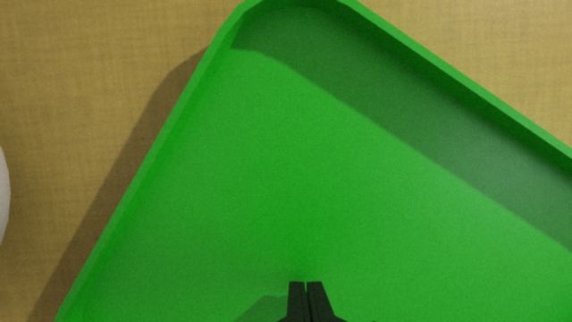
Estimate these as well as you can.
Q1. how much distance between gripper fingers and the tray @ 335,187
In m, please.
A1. Around 0.054 meters to the tray @ 335,187.

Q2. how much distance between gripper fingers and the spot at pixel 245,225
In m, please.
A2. Around 0.044 meters to the spot at pixel 245,225.

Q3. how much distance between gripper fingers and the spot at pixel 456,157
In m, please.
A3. Around 0.100 meters to the spot at pixel 456,157.

